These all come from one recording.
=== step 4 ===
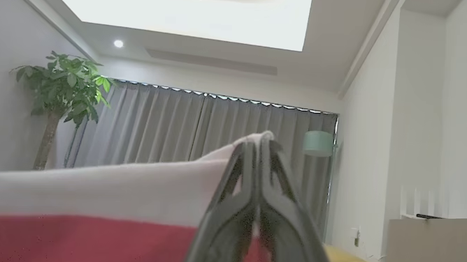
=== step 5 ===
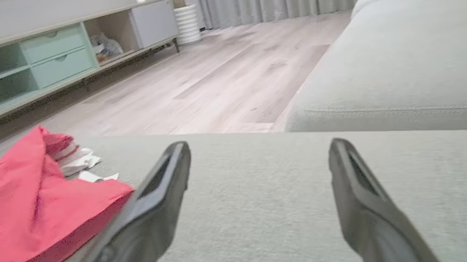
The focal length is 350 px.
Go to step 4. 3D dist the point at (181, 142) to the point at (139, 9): 149 centimetres
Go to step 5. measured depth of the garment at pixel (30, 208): 34 centimetres
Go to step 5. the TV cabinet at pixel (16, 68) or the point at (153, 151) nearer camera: the point at (153, 151)
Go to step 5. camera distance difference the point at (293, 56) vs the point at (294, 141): 180 centimetres
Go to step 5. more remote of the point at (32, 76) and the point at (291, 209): the point at (32, 76)
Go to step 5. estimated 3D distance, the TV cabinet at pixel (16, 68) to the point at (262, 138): 203 centimetres
